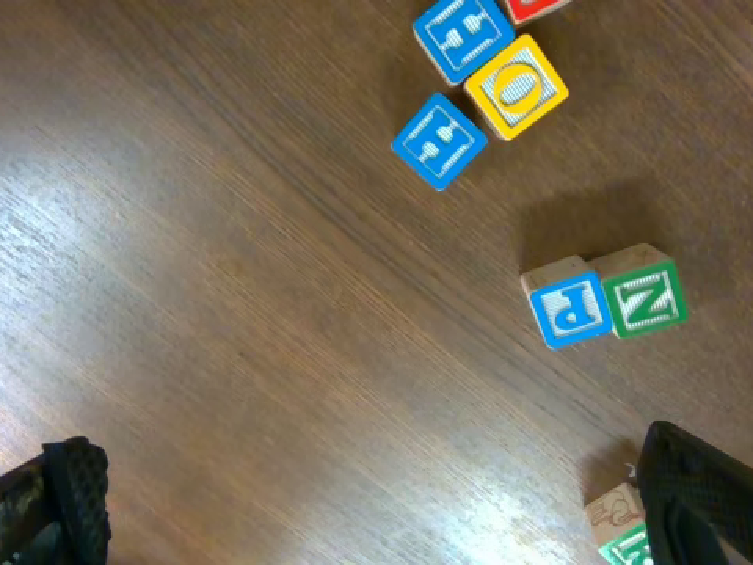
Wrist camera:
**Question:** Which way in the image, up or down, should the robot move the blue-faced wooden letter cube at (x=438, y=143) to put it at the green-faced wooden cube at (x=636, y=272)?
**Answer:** down

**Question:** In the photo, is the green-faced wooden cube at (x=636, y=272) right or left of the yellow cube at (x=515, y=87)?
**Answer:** right

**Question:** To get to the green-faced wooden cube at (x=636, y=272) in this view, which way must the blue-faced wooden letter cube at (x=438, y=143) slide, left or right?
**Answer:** right

